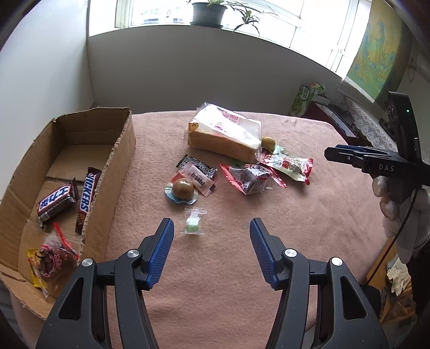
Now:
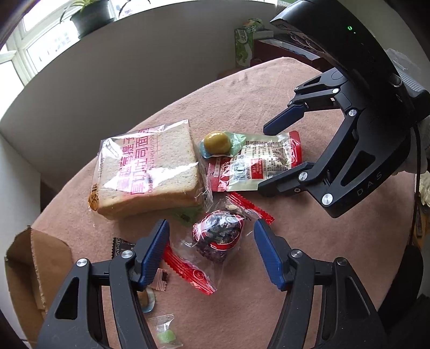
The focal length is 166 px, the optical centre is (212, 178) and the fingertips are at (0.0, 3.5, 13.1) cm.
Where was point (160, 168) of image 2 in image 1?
[241, 133]
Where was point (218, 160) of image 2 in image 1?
[265, 151]
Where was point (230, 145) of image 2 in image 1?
[274, 148]
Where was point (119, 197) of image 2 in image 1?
[211, 133]
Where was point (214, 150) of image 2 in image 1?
[266, 145]
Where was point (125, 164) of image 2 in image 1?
[221, 121]
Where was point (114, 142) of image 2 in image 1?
[216, 108]
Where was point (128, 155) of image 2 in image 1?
[224, 118]
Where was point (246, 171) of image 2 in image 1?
[279, 161]
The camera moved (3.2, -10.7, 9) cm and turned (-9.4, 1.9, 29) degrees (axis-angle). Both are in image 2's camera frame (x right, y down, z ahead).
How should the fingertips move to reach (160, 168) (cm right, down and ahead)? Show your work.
Same point in image 1: (241, 133)
Lens distortion: small
With the camera's turn undone = (241, 133) rotated by (9.4, -1.9, -29) degrees = (203, 96)
Shift in y = 96 - 168 = -72 px
Pixels from centre = 96 - 178 = -82 px
Depth = (focal length · move down - pixels from centre · move ahead) / shift = (166 · (-10.7) - (-82) · 9) / (-72) = (-1776.2 - (-738)) / (-72) = -1038.2 / (-72) = 14.4 cm
Right of the camera ≈ -4.7 cm
Down from the camera ≈ -0.9 cm
Offset = (right, down, depth) - fingertips = (-4.7, -0.9, 14.4) - (0.0, 3.5, 13.1) = (-4.7, -4.4, 1.3) cm
Would the fingertips close on that exact spot? no
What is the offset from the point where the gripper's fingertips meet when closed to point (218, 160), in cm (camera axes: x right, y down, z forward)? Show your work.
Same point in image 1: (265, 151)
Lens distortion: too large to triangulate
Depth ≈ 17.5 cm
Right of the camera = (x - centre x) · depth / focal length = (218 - 212) · 17.5 / 166 = 0.6 cm
Down from the camera = (y - centre y) · depth / focal length = (160 - 178) · 17.5 / 166 = -1.9 cm
Offset = (right, down, depth) - fingertips = (0.6, -1.9, 17.5) - (0.0, 3.5, 13.1) = (0.6, -5.4, 4.4) cm
Would the fingertips close on that exact spot? no
